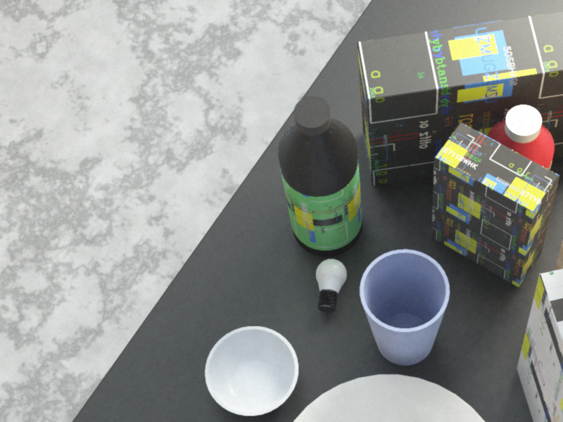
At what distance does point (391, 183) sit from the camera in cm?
119.1

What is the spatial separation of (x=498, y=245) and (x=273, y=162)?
251mm

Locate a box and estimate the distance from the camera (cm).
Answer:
(491, 203), 102.6 cm

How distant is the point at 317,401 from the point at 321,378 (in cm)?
3.8

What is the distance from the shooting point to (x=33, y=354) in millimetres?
2059

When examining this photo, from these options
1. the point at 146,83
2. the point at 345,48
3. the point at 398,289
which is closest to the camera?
the point at 398,289

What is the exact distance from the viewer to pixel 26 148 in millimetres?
2242

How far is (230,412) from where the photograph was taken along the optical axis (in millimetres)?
1104

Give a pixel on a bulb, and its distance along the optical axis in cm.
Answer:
(330, 283), 112.4 cm

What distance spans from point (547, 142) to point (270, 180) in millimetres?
280

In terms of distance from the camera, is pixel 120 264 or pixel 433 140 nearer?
pixel 433 140

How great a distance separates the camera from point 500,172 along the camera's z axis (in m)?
1.01

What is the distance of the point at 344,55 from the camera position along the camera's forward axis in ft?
4.14

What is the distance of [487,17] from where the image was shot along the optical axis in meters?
1.27

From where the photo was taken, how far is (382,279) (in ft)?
3.48

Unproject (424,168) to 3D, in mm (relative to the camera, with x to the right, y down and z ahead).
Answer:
(137, -41, 1173)

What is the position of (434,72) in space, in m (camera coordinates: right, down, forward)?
(0.132, -0.120, 1.055)

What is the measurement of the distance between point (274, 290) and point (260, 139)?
107.1cm

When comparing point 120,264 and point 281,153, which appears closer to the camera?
point 281,153
